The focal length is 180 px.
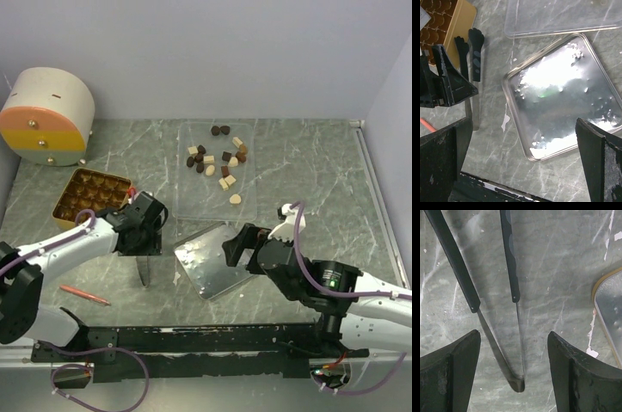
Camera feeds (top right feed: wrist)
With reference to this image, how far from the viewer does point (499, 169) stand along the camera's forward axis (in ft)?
1.21

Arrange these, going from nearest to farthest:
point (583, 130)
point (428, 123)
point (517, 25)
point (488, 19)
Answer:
point (583, 130)
point (517, 25)
point (488, 19)
point (428, 123)

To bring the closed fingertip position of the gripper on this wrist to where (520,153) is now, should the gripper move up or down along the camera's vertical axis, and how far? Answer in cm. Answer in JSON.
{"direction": "down", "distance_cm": 8.2}

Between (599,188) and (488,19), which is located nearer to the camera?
(599,188)

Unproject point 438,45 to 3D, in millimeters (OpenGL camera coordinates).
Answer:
(-127, 86, -288)

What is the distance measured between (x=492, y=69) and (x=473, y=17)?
160mm

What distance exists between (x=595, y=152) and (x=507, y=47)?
0.34 meters

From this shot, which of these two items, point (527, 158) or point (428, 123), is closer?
point (527, 158)

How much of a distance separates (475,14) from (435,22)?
10.6 cm

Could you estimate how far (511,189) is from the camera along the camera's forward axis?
0.35m

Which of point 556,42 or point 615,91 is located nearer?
point 615,91

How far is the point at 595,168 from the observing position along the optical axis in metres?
0.10

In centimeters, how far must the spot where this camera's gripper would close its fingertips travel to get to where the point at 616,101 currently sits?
18.7

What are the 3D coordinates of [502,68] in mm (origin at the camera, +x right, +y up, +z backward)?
(-39, 72, -402)

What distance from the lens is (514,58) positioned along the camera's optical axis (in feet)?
1.27

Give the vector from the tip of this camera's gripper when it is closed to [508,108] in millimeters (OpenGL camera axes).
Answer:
(-28, 3, -229)

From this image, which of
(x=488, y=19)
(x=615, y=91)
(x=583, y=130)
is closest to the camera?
(x=583, y=130)

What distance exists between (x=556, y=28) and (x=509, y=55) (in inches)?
4.45

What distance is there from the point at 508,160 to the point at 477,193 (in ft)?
0.36

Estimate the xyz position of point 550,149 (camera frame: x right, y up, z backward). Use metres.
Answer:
(0.053, -0.084, -0.316)

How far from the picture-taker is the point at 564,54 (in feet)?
1.07

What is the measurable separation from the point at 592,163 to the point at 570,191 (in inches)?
8.37

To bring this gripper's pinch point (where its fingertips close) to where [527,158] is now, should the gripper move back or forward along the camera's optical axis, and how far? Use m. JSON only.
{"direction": "forward", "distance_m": 0.185}

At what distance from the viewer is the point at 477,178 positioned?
402 mm

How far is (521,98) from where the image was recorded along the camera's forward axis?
14.30 inches

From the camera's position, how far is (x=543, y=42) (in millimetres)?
355

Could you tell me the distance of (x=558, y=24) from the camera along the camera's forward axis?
1.122 ft
